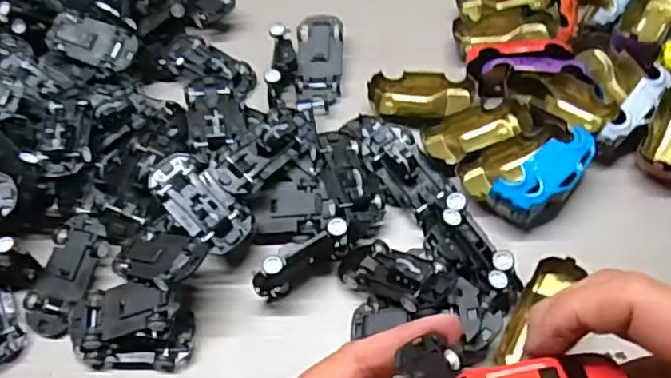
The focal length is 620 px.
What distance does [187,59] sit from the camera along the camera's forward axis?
41.0 centimetres

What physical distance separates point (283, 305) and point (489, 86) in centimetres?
18.9

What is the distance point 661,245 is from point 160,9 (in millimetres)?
351

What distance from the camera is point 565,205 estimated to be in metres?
0.348

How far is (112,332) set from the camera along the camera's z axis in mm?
315

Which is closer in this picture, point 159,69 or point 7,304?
point 7,304

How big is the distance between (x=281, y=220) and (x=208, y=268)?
49 mm

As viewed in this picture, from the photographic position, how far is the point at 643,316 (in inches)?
7.84

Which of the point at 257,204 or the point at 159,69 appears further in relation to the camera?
the point at 159,69

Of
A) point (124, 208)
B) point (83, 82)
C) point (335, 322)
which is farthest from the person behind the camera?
point (83, 82)

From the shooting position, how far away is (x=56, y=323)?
1.081ft

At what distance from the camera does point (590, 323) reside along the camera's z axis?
0.209 metres

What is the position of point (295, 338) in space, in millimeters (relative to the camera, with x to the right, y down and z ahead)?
(-21, 78, 318)

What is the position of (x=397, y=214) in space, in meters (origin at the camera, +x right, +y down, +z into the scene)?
(0.035, 0.015, 0.351)

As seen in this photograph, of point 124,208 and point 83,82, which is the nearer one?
point 124,208

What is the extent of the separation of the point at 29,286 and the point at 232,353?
0.401 feet

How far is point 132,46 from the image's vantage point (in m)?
0.397

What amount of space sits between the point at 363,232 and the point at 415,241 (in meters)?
0.029

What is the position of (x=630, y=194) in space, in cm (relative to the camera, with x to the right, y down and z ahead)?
(16.5, 0.3, 34.7)

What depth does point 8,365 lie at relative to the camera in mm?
325

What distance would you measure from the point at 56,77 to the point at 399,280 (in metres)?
0.252

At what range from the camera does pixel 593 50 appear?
397mm

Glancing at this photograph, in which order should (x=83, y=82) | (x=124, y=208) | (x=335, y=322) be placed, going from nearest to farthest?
(x=335, y=322), (x=124, y=208), (x=83, y=82)
